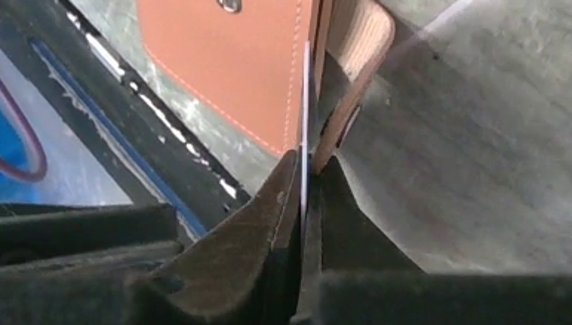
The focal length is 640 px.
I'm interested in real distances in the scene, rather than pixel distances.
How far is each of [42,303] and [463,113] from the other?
0.127 meters

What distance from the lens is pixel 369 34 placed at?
15.1 cm

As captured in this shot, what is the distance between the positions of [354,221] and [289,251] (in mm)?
14

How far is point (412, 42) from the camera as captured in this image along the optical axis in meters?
0.147

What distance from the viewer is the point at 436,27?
0.139 meters

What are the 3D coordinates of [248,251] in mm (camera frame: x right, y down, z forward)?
(-5, 12, 89)

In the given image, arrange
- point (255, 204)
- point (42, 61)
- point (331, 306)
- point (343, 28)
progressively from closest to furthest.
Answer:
point (331, 306) < point (255, 204) < point (343, 28) < point (42, 61)

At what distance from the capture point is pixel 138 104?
31.3cm

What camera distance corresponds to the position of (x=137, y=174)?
14.09 inches

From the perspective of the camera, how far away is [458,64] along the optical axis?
141 millimetres

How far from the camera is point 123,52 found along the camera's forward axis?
11.63 inches

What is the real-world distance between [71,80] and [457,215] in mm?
269

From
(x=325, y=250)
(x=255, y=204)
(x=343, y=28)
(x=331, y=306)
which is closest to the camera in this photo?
(x=331, y=306)

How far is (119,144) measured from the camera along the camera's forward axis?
14.20 inches

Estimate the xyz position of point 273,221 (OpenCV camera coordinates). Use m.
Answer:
(-0.002, 0.009, 0.101)

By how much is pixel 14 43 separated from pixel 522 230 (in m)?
0.363

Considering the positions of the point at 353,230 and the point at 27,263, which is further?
the point at 27,263

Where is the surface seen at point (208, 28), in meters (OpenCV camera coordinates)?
(-0.022, -0.038, 0.183)

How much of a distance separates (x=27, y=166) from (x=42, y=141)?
0.333 feet

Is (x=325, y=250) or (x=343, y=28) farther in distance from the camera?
(x=343, y=28)

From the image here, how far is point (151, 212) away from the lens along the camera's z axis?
239 millimetres

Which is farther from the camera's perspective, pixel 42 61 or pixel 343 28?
pixel 42 61

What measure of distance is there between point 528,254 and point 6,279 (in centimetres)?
14.5
